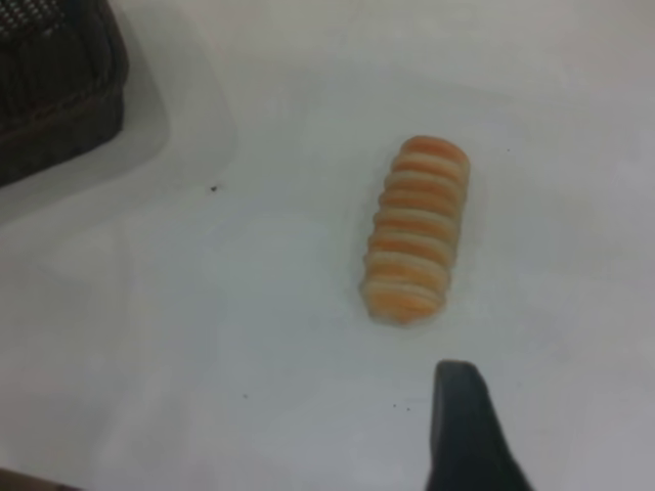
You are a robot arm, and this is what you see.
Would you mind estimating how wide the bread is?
Somewhere near 62 mm.
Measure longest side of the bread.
Around 143 mm, longest side.
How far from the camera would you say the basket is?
Looks like 557 mm.
